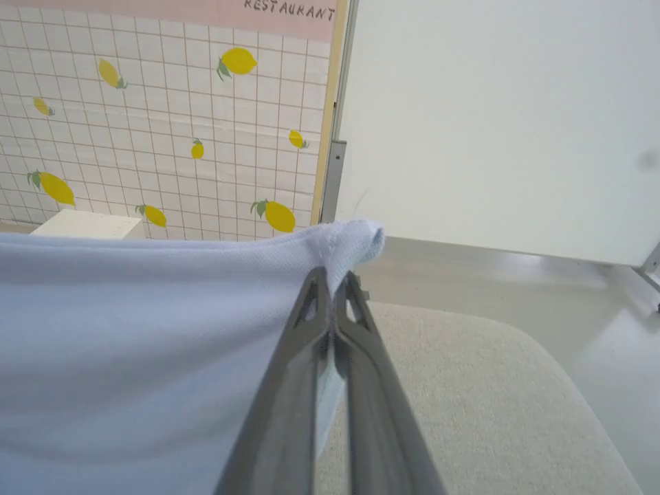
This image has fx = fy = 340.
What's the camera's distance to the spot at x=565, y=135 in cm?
About 94.4 centimetres.
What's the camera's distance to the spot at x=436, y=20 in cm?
About 80.2 centimetres.
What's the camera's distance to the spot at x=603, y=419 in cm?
About 75.9 centimetres.
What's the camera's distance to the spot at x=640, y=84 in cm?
About 86.6 centimetres.
